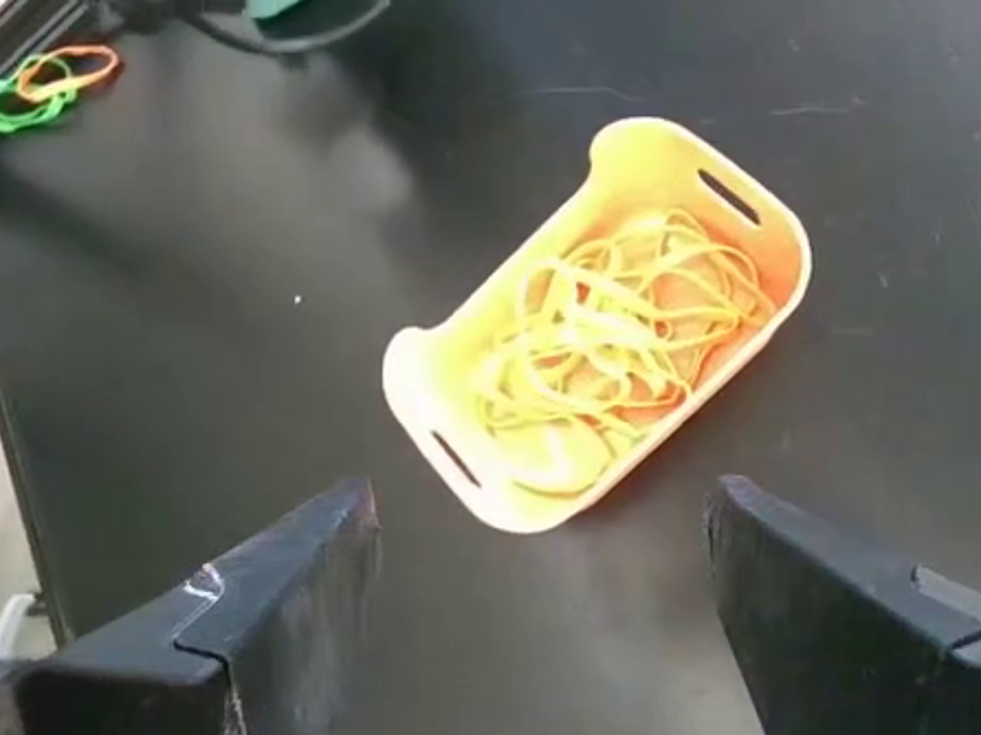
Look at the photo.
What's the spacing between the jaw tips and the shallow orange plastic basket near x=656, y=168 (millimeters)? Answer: 228
